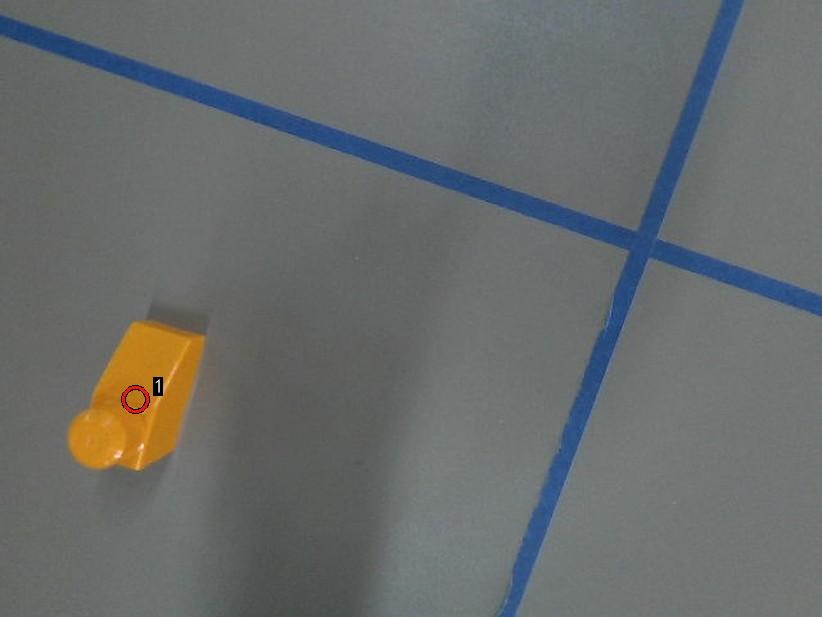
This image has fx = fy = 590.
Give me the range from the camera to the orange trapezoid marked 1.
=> 27.5 centimetres.
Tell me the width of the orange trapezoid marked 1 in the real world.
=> 4.4 centimetres.
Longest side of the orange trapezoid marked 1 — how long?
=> 6.8 centimetres.
